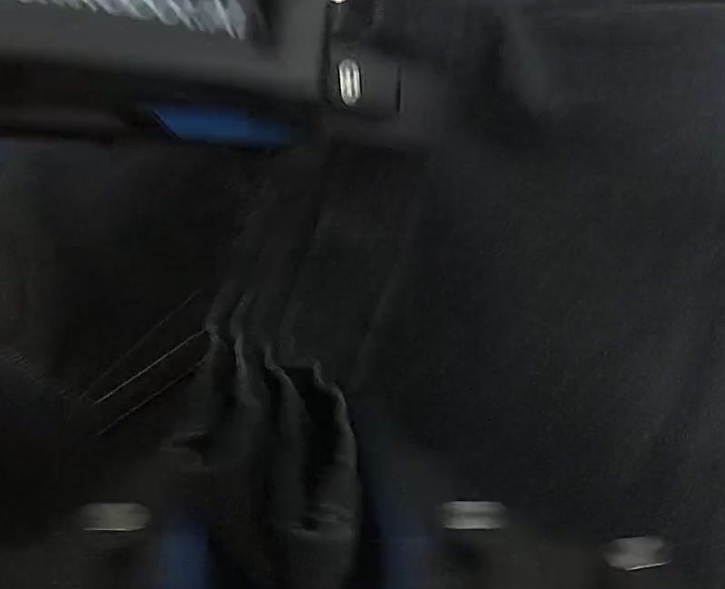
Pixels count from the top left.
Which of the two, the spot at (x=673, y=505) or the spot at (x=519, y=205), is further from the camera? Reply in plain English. The spot at (x=519, y=205) is deeper.
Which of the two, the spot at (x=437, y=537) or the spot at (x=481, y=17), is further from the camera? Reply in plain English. The spot at (x=481, y=17) is deeper.
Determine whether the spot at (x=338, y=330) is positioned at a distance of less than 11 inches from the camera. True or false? true
